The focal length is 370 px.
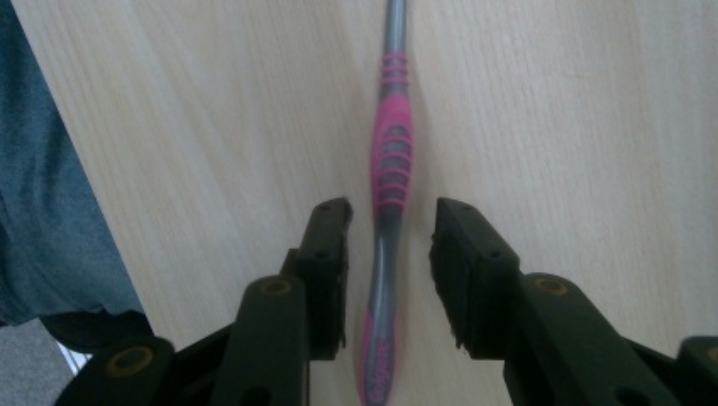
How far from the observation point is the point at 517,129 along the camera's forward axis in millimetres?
119

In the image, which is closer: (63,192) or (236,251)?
(236,251)

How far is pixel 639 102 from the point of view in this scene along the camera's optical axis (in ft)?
0.372

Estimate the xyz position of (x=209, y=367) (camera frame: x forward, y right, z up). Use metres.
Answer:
(0.065, -0.026, -0.029)

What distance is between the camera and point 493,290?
0.071 metres

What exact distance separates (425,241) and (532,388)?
0.071 metres

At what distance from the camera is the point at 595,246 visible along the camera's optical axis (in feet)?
0.415

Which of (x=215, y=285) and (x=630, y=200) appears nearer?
(x=630, y=200)

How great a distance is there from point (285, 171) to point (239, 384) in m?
0.090

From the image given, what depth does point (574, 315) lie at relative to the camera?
6.1 centimetres

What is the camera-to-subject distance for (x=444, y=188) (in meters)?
0.127

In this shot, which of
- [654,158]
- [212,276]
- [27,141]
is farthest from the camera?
[27,141]

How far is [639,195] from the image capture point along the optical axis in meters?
0.121

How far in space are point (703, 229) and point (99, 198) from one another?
215 millimetres

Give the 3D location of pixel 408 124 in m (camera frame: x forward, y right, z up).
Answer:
(0.118, 0.016, 0.025)

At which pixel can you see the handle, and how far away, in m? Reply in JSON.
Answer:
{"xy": [393, 159], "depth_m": 0.118}

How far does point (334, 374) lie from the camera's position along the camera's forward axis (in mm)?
149

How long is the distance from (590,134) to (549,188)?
2.1 centimetres
